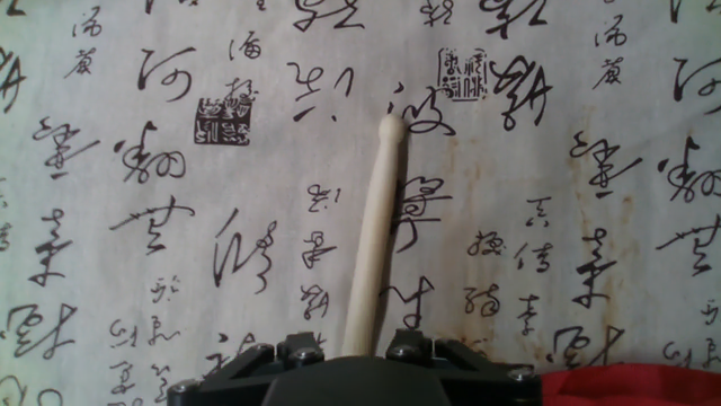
Where along the depth axis is the spot at pixel [68, 50], counting from the camera? Measure in m.
0.300 m.

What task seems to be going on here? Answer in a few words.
Gripping or handling a drumstick

Compute the depth of the spot at pixel [159, 340] in camera coordinates. Measure in m.
0.284 m.

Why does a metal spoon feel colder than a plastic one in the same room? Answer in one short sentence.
Metal conducts heat away from your hand faster than plastic does.

Looking at this photo, what's the depth of the stick at [375, 226]? Measure in m.
0.284 m.

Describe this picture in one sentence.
A black gripper is around the lower end of a pale wooden drumstick, above a whitish surface covered in dark East Asian calligraphy, with some red fabric at the bottom right.

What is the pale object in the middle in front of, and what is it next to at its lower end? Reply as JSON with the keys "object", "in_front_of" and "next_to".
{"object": "wooden drumstick", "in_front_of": "surface with calligraphy", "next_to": "black gripper"}

